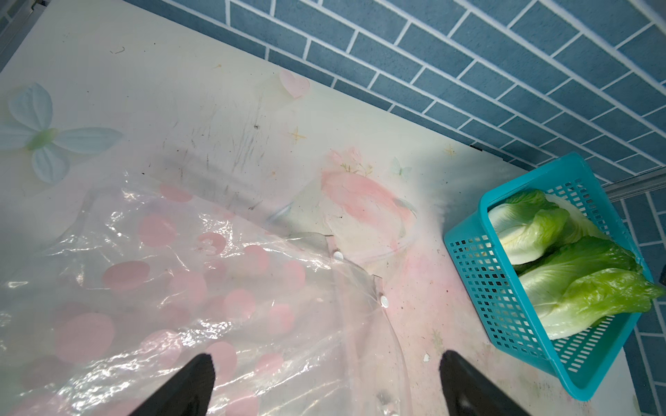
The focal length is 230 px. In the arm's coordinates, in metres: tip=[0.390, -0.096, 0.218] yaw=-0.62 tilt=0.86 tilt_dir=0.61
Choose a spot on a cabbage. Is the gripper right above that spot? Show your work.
Cabbage: pixel (581, 311)
Where the gripper would land: (262, 324)
Error right in the image ≈ 0.396 m
Error up in the image ≈ 0.013 m
Image right, in the arm's axes = (cos(yaw), sin(yaw)) = (cos(-0.62), sin(-0.62)) = (0.814, -0.581)
Image up, in the arm's axes = (-sin(yaw), cos(yaw)) = (0.581, 0.814)
Move = error right × image right + error up × image up = 0.396 × (0.814, -0.581) + 0.013 × (0.581, 0.814) = (0.330, -0.219) m
New position = tip + move = (0.390, -0.096) + (0.330, -0.219) = (0.720, -0.315) m
Length of the move = √(0.330² + (-0.219)²) = 0.396 m
Lined up (within 0.02 m)? 0.396 ≥ 0.02, so no
